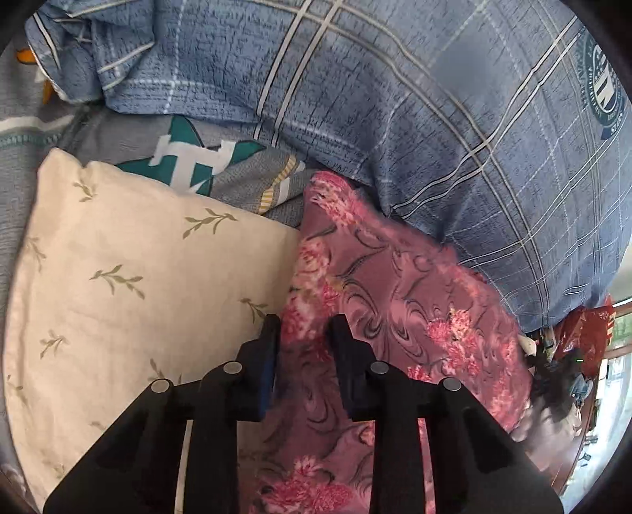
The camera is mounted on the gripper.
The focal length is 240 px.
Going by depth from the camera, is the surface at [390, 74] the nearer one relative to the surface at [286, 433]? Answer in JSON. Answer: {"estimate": false}
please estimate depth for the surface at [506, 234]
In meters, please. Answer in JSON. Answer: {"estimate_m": 0.198}
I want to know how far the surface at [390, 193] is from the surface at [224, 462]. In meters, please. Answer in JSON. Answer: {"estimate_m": 0.199}
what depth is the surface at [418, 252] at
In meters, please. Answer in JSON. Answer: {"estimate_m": 0.175}
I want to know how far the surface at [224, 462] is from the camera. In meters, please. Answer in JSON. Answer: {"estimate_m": 0.041}
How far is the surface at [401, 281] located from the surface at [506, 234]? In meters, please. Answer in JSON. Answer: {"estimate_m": 0.172}
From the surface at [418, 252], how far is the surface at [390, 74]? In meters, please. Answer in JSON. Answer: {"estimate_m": 0.131}
